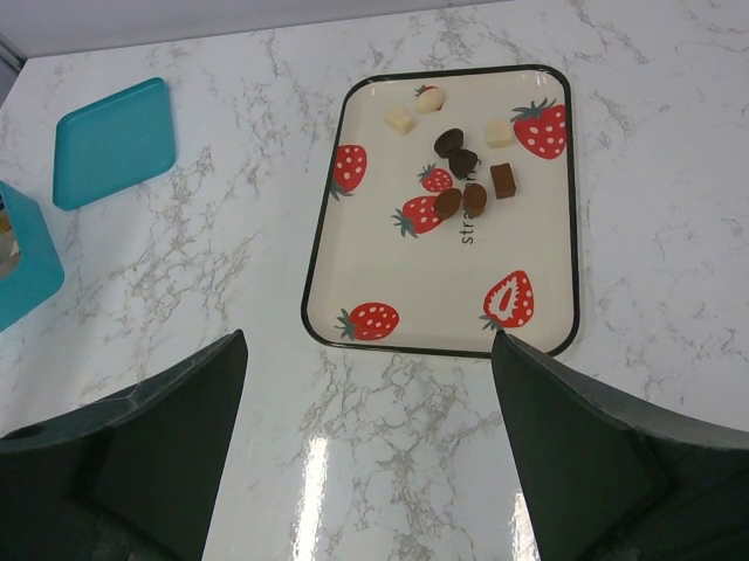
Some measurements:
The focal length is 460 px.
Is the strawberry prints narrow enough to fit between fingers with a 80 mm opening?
yes
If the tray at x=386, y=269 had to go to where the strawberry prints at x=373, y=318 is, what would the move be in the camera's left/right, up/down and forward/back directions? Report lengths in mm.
14 mm left, 50 mm down and 19 mm back
